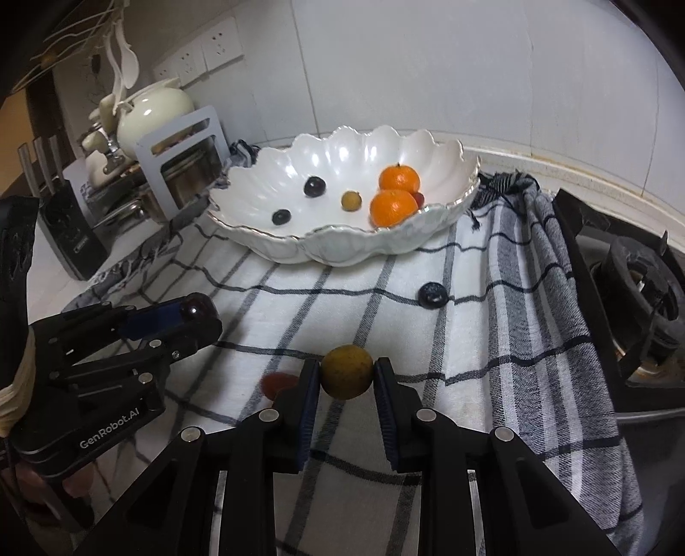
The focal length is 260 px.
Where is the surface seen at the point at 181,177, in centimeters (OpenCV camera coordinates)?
(-27.8, -19.7, 35.0)

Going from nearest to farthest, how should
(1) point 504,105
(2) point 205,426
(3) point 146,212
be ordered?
(2) point 205,426 < (1) point 504,105 < (3) point 146,212

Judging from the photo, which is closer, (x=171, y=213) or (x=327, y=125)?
(x=171, y=213)

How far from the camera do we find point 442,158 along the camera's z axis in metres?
0.274

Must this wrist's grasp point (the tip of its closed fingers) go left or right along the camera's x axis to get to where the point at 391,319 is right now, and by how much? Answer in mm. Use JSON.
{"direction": "right", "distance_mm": 31}

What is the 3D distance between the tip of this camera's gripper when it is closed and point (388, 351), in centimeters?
4.8

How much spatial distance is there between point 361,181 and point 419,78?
182mm

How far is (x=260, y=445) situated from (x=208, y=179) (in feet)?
1.614

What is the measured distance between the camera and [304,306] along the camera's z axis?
0.684ft

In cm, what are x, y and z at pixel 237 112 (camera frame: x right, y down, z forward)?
(-20.3, -33.8, 37.4)

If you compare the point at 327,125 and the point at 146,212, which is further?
the point at 146,212

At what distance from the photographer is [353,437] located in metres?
0.135

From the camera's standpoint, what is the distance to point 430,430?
0.069m

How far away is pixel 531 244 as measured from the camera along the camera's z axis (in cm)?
19.5

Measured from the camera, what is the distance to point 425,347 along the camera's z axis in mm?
164

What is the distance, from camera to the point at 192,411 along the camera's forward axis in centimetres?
15.4

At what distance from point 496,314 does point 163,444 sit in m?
0.256

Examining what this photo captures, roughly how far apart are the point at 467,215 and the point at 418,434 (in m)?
0.254

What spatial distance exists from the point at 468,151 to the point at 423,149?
79 millimetres

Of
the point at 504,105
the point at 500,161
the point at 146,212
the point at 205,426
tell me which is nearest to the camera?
the point at 205,426

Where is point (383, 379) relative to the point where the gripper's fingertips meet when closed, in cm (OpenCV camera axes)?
(1.3, -0.3, -2.9)

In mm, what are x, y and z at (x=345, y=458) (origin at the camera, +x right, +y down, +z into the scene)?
(-1, 92, 128)

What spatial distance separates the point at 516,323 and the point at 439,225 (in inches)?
3.60

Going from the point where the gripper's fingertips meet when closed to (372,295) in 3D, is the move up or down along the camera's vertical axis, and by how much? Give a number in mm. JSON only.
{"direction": "up", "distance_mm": 36}

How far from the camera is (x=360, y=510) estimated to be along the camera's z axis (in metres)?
0.105

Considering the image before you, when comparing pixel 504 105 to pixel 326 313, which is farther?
pixel 504 105

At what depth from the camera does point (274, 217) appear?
0.280m
